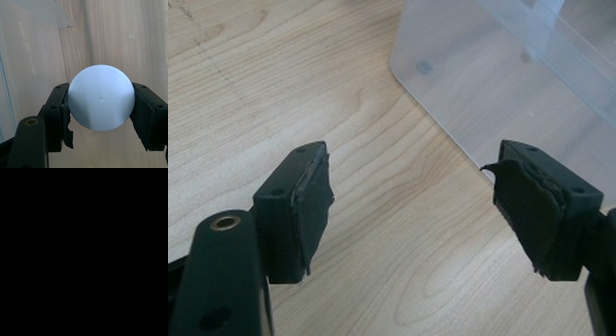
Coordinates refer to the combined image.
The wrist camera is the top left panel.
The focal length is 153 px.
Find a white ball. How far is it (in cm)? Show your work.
Location: (101, 101)
Edge pixels: (101, 64), (101, 131)
Apparent span = 131 - 64 = 67 px
Real span ≈ 3.9 cm
Distance = focal length · real span / apparent span = 153 · 3.9 / 67 = 8.9 cm
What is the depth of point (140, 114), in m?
0.082
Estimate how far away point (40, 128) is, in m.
0.064
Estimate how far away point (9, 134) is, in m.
0.174
